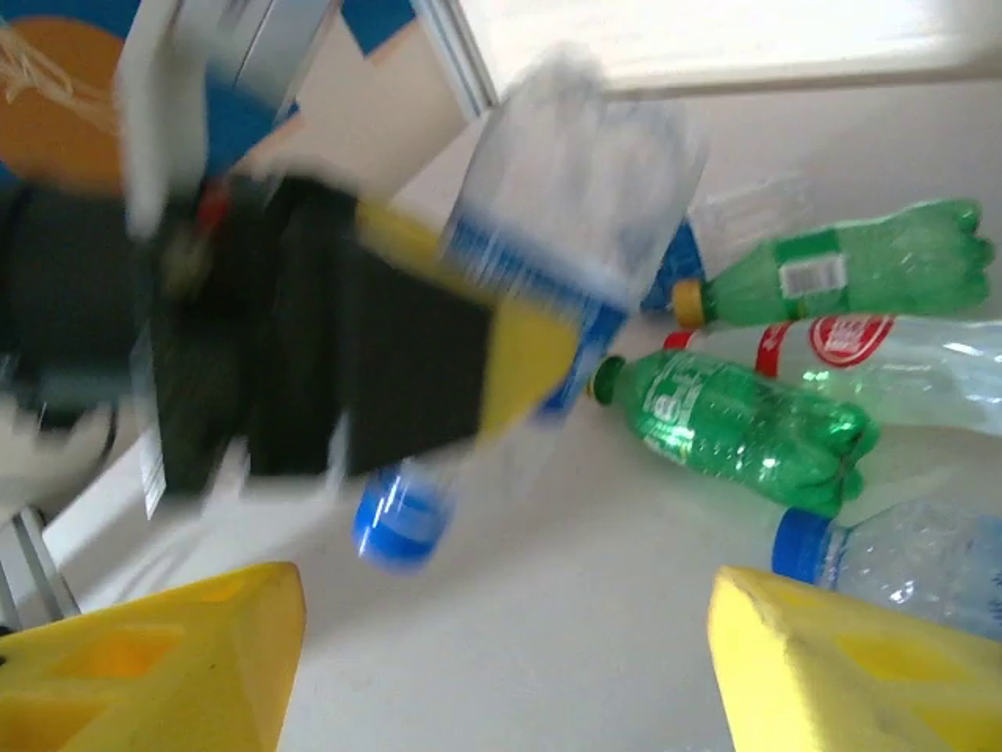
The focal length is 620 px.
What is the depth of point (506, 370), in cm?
14.5
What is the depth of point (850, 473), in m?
0.28
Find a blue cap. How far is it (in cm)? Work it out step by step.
Location: (392, 517)
Edge pixels: (362, 498), (441, 538)
Apparent size = sqrt((441 - 362)**2 + (538 - 498)**2) = 89 px
Real size ~ 2.8 cm
Distance = focal length * real size / apparent size = 620 * 2.8 / 89 = 19.5 cm
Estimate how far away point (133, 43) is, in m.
0.12
